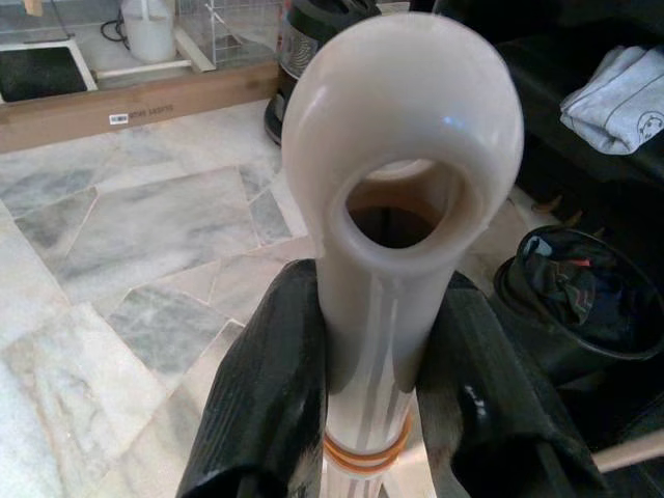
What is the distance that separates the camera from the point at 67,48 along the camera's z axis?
1209 millimetres

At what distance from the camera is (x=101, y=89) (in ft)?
3.975

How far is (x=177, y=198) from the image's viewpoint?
108.3 cm

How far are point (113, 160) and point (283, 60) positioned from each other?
524mm

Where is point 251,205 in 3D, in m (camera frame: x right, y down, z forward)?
(-0.219, -0.108, 1.109)

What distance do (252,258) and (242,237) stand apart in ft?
0.229

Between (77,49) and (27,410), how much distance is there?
99.9cm

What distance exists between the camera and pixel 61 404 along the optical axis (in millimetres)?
764

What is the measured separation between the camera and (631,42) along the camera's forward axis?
33.21 inches

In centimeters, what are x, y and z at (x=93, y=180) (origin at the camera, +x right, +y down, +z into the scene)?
(-61.4, -17.1, 107.4)

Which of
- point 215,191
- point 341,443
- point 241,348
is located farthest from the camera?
point 215,191

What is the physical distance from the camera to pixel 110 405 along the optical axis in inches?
30.51

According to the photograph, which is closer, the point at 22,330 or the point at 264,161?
the point at 22,330

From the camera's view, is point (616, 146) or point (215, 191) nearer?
point (616, 146)

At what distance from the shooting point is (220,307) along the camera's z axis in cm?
92.0

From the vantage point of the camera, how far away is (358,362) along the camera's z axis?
0.075m

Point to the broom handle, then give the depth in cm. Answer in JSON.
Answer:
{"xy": [394, 208], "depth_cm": 6.7}

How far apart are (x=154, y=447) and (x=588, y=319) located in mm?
821
